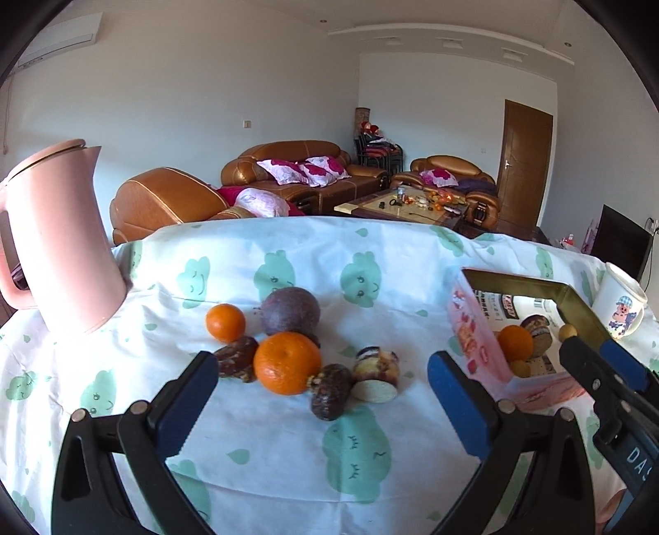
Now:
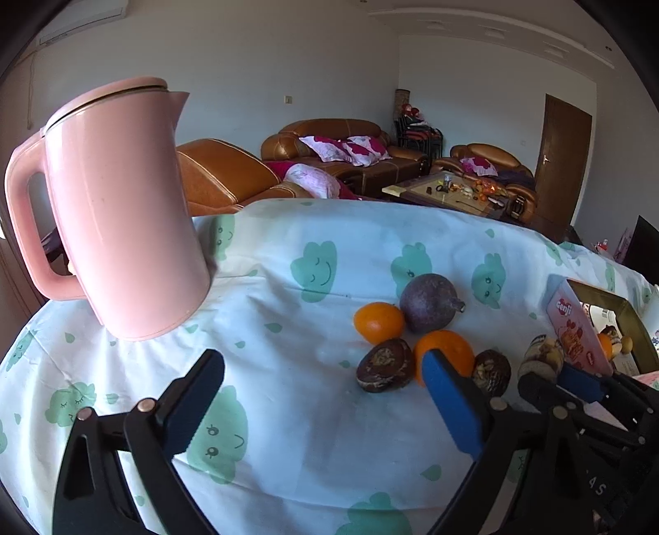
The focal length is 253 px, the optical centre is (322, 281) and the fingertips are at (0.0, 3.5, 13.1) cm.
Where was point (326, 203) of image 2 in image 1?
[211, 224]
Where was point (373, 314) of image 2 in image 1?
[218, 315]
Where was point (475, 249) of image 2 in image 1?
[342, 249]
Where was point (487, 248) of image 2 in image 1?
[357, 247]
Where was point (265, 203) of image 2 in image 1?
[165, 229]
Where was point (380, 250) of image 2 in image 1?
[245, 260]
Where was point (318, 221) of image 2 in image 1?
[197, 240]
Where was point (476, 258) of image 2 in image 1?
[343, 258]
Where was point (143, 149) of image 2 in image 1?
[67, 195]
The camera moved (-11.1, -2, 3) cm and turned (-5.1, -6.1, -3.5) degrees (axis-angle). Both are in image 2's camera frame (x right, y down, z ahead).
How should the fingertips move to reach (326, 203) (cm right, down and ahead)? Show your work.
Same point in image 1: (211, 224)
Lens distortion: too large to triangulate
Depth by eye ≈ 27.1 cm
Right of the camera ≈ 0.5 cm
Down from the camera ≈ -8.6 cm
From the fingertips = (right, down, depth) − fingertips = (0.5, -8.6, 27.1) − (0.0, 3.5, 13.1) = (0.5, -12.1, 14.0) cm
Would the fingertips close on that exact spot? no
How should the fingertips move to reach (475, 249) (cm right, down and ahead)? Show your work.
Same point in image 1: (342, 249)
Lens distortion: too large to triangulate
Depth by eye ≈ 23.1 cm
Right of the camera ≈ 16.4 cm
Down from the camera ≈ -3.5 cm
From the fingertips = (right, down, depth) − fingertips = (16.4, -3.5, 23.1) − (0.0, 3.5, 13.1) = (16.4, -7.0, 10.0) cm
Would the fingertips close on that exact spot? no
